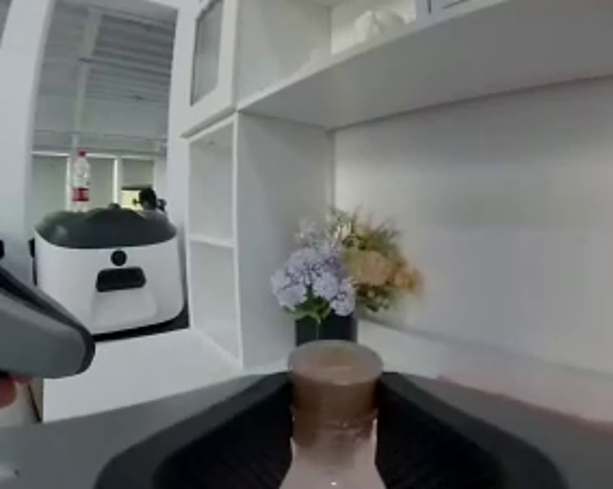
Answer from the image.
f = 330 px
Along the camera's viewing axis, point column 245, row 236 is 60.0 centimeters out.
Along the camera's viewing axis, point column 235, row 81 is 55.3 centimeters out.
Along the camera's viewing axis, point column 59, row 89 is 268.1 centimeters out.
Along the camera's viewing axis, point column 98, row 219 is 99.6 centimeters out.
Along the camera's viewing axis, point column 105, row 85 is 273.8 centimeters out.
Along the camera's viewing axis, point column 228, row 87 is 55.5 centimeters out.
